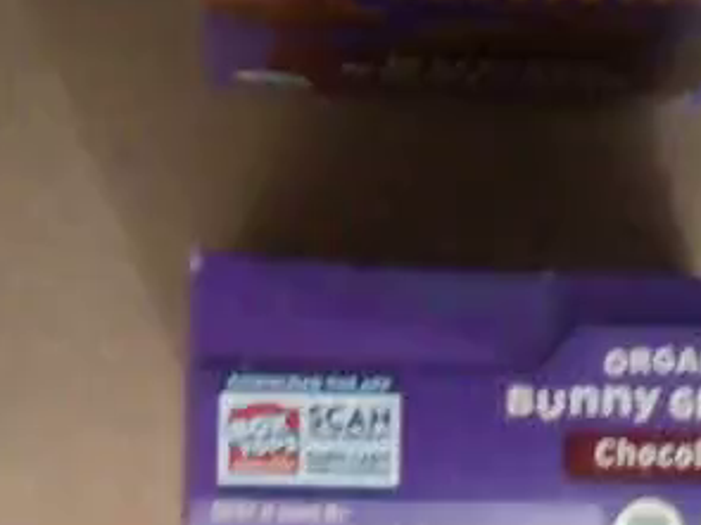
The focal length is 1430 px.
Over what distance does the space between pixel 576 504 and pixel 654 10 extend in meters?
0.12

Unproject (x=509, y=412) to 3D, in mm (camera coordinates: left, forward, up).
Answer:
(-22, 196, -20)

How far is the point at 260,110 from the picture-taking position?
400 mm

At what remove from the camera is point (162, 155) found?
0.40 m

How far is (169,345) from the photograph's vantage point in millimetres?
396

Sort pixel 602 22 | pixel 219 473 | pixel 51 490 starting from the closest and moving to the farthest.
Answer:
pixel 219 473
pixel 602 22
pixel 51 490

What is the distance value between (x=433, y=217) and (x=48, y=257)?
108 mm

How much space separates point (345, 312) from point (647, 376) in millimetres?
42

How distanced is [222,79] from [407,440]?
20.2 centimetres

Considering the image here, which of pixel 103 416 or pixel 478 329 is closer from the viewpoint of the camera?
pixel 478 329

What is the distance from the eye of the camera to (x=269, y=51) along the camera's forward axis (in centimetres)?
33.2

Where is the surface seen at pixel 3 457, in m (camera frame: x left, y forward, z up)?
(0.095, 0.391, -0.053)

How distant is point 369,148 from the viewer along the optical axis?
0.40m

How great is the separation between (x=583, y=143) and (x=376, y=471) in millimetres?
228

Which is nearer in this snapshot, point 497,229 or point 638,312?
point 638,312

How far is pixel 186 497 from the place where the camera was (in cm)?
19.6

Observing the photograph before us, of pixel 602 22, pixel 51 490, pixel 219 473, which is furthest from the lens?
pixel 51 490

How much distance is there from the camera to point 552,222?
405 millimetres

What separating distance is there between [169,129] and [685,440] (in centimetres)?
23.0

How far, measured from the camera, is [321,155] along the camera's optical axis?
401 millimetres

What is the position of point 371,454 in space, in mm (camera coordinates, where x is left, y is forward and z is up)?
(-3, 196, -26)

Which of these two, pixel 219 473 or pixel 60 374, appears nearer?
pixel 219 473

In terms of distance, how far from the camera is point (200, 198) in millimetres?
398
